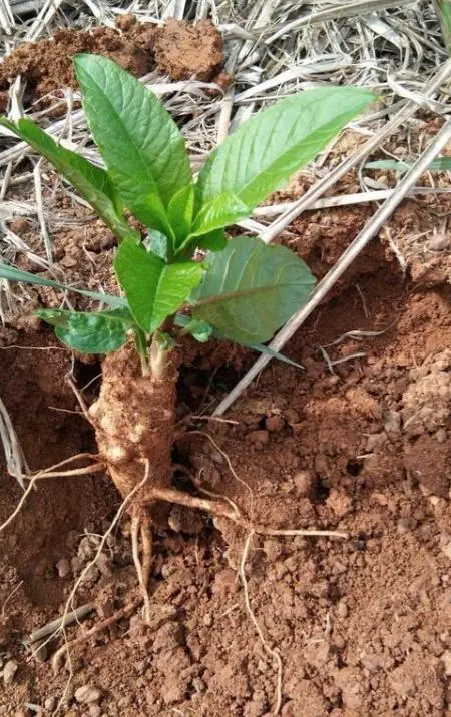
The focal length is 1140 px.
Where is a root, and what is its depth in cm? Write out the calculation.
Position in the image: (82, 577)
Endpoints: (58, 707), (148, 461)
Span in pixels = sqrt((148 - 58)^2 + (707 - 461)^2) = 262 px
True span: about 14.3 cm
Depth = focal length * true span / span in pixels = 1140 * 14.3 / 262 = 62.2 cm
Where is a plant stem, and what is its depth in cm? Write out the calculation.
Position in the image: (158, 357)
Endpoints: (156, 331), (159, 380)
Span in pixels = sqrt((159 - 156)^2 + (380 - 331)^2) = 49 px
True span: about 2.4 cm
Depth = focal length * true span / span in pixels = 1140 * 2.4 / 49 = 55.8 cm
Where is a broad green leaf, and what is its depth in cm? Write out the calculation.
Position in the image: (134, 138)
Endpoints: (94, 56), (170, 234)
Span in pixels = sqrt((170 - 94)^2 + (234 - 56)^2) = 194 px
True span: about 9.3 cm
Depth = focal length * true span / span in pixels = 1140 * 9.3 / 194 = 54.6 cm
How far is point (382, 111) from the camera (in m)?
0.680
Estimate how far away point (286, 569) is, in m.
0.616
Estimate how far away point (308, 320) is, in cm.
66.6
